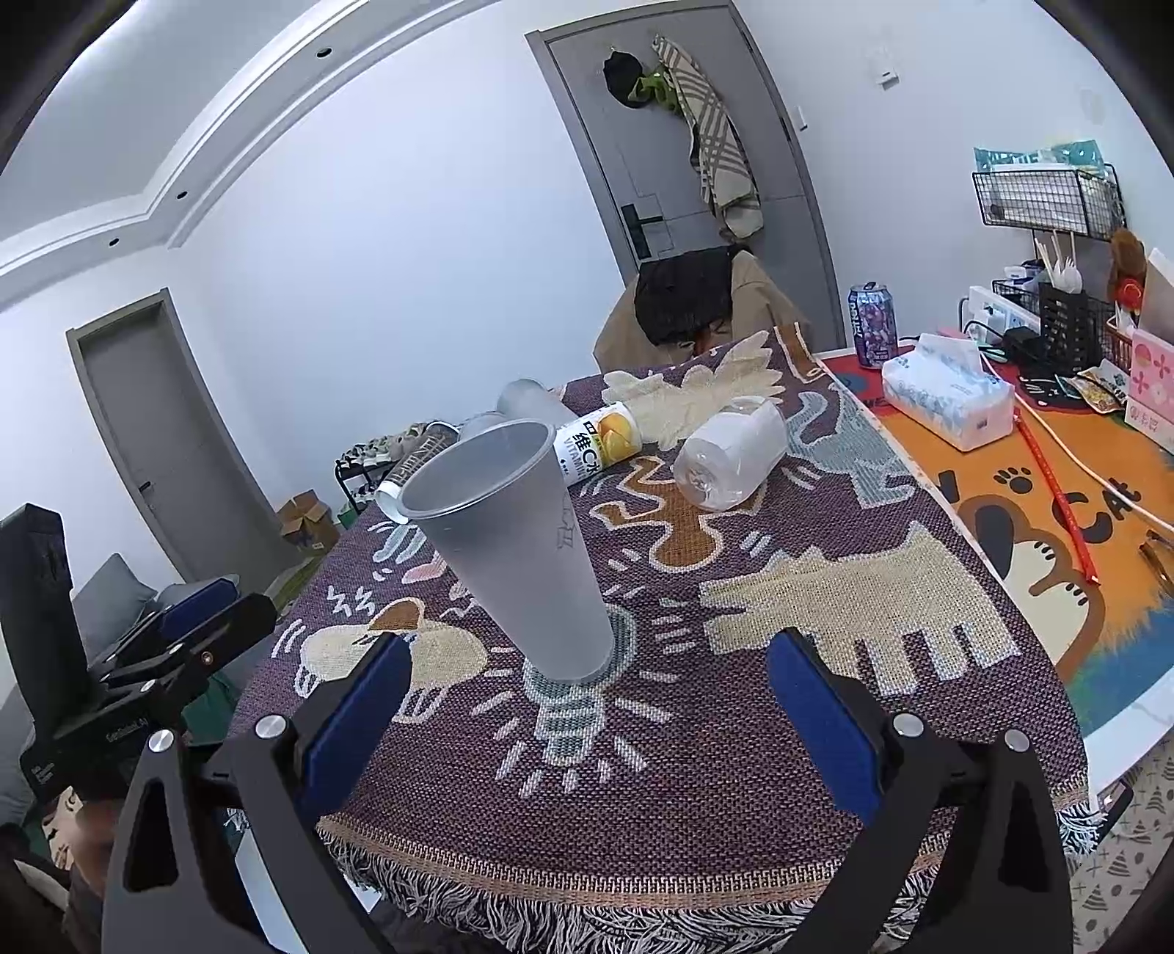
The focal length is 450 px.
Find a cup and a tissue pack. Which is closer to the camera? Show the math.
Cup: pixel (491, 501), depth ≈ 18.7 cm
Tissue pack: pixel (939, 382), depth ≈ 32.3 cm
Depths: 18.7 < 32.3
Answer: cup
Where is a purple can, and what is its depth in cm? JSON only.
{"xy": [870, 303], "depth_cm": 45.4}
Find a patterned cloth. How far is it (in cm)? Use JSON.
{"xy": [654, 806], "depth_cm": 18.5}
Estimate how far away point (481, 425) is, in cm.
54.2
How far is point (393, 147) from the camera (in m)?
1.398
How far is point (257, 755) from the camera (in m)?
0.055
